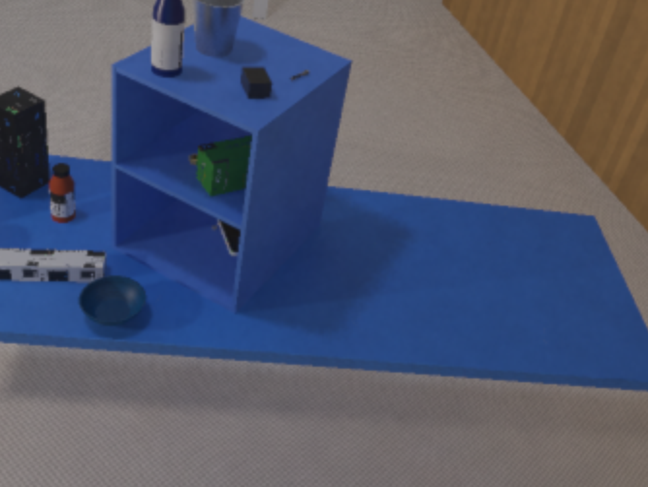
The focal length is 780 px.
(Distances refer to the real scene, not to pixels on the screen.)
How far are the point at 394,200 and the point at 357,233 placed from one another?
0.522 ft

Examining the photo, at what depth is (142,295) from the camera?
1393mm

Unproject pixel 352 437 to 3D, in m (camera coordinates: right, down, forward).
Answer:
(0.077, 0.516, 2.141)

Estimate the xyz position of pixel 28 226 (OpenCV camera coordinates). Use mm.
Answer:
(-565, -36, 1525)

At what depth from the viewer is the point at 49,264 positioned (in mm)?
1405

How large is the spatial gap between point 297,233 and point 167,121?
0.332 meters

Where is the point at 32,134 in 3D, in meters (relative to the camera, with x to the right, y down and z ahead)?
(-0.561, -0.210, 1.516)

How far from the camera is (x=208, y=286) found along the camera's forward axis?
1.464 meters

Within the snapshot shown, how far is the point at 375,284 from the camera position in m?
1.548

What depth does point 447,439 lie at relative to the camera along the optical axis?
2180 mm

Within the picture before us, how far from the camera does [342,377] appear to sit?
228.9 centimetres

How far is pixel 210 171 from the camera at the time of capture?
132.3cm

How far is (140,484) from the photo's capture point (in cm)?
195.7

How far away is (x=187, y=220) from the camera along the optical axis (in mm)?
1594

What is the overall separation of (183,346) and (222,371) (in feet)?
2.943

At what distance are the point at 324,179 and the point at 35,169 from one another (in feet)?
1.885
